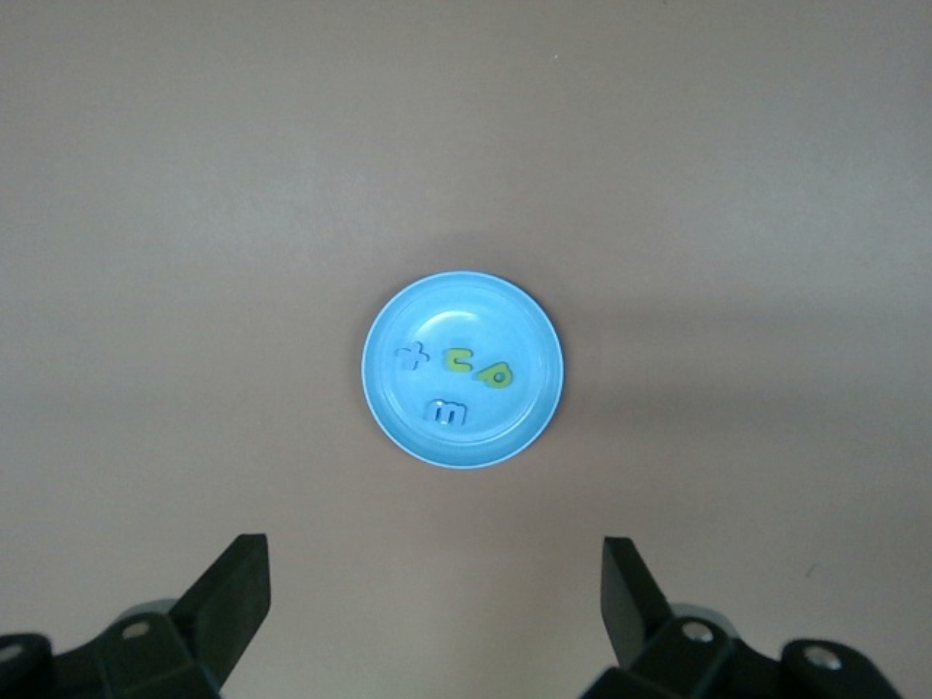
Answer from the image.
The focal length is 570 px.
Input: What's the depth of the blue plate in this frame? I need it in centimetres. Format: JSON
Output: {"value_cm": 57.6}
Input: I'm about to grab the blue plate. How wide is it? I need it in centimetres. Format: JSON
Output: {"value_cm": 19.9}
